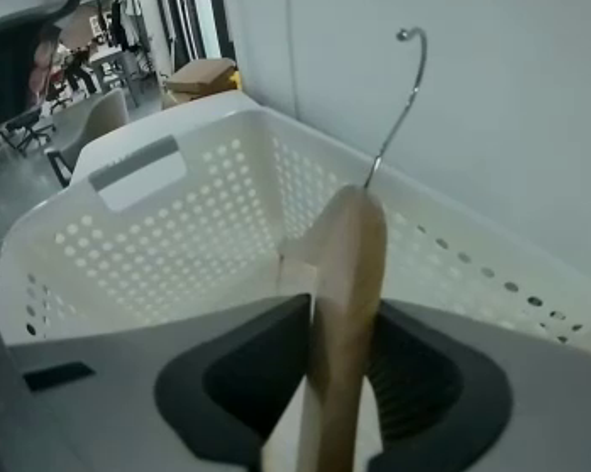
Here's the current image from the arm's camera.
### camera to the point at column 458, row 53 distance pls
27.1 cm.

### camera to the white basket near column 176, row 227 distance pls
26.6 cm.

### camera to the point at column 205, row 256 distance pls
30.9 cm.

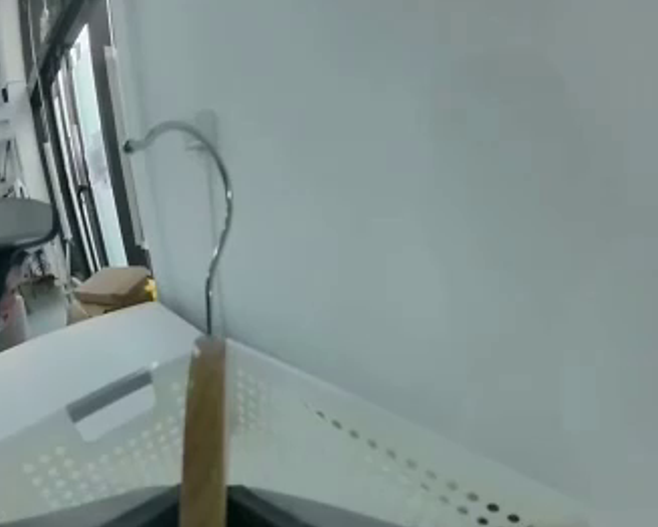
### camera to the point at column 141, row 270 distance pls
101.7 cm.

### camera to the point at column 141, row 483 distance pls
21.3 cm.

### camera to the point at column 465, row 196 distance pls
43.9 cm.

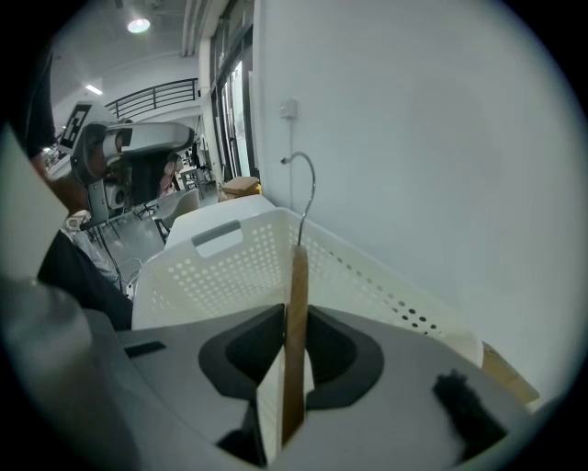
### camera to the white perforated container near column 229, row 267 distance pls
24.5 cm.

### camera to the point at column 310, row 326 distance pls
8.7 cm.

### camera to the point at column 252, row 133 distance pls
149.4 cm.

